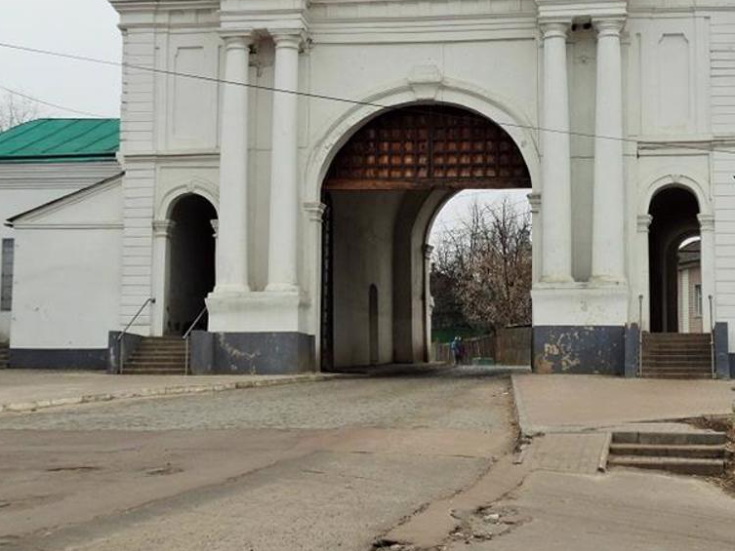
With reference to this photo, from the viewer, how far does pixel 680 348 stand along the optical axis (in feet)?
85.7

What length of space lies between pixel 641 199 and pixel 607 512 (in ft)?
58.8

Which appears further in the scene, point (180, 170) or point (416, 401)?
point (180, 170)

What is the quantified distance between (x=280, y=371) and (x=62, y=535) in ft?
62.4

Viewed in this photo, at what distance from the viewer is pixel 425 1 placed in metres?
28.3

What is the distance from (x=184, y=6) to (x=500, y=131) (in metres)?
8.34

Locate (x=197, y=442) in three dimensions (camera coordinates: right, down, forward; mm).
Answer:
(-1958, 1926, 14331)

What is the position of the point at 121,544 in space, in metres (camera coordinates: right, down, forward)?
(-1.63, 1.79, 8.31)

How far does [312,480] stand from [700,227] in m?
18.5

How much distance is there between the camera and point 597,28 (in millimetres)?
26728

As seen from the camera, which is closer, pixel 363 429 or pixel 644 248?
pixel 363 429

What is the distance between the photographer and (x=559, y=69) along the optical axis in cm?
2689

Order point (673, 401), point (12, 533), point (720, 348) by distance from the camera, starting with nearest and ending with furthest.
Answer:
point (12, 533) < point (673, 401) < point (720, 348)

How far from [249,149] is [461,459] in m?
17.2

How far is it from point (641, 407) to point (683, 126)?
11.7 meters

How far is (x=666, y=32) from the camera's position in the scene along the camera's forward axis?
1077 inches

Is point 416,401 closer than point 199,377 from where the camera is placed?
Yes

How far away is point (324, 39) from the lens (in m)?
28.9

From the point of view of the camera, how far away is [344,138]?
28986 millimetres

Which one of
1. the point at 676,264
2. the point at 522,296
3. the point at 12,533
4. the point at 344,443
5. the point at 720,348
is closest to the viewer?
the point at 12,533

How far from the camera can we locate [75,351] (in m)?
30.2

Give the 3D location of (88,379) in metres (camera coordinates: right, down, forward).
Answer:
(-5.83, 2.17, 26.02)

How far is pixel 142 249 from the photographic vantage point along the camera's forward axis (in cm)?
2987
